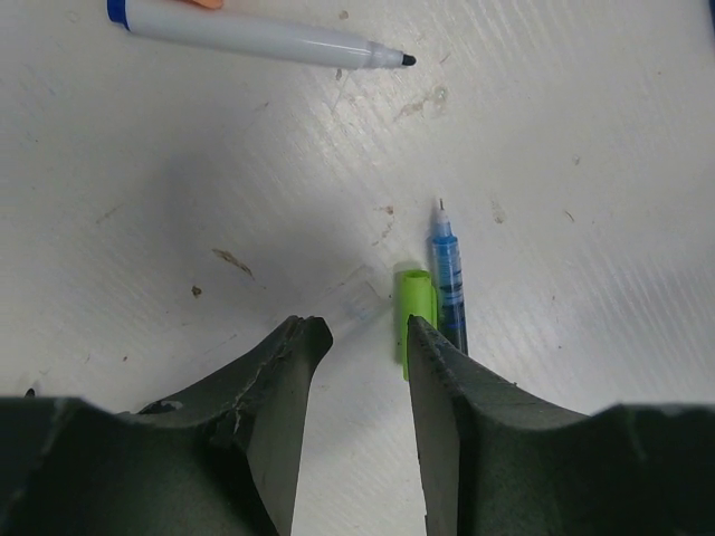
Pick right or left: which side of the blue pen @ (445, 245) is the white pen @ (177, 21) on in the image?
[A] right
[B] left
B
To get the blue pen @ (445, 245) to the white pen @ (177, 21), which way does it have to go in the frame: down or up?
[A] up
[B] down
A
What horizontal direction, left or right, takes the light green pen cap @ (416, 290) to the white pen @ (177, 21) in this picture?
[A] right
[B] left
B
